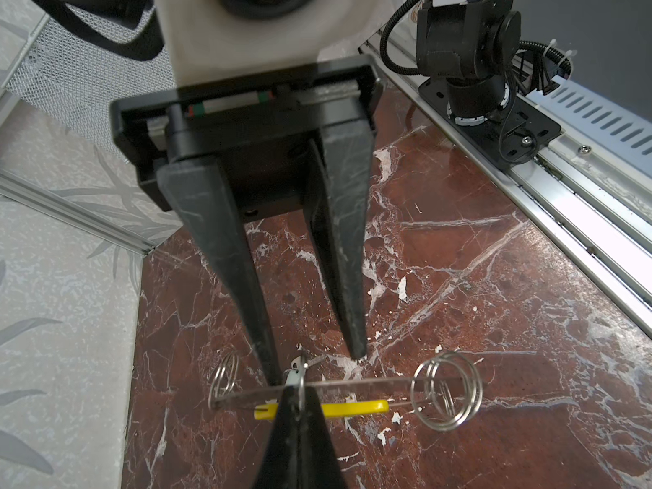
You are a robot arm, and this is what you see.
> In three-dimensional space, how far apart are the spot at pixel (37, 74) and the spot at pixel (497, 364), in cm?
Best guess: 72.6cm.
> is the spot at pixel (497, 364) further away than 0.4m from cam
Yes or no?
no
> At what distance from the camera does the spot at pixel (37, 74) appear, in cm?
Looks like 40.3cm.
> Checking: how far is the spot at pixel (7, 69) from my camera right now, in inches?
Somewhere near 16.8in.
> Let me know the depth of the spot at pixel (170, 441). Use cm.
It's 43.5cm away.
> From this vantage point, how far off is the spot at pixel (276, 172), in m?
0.119m.
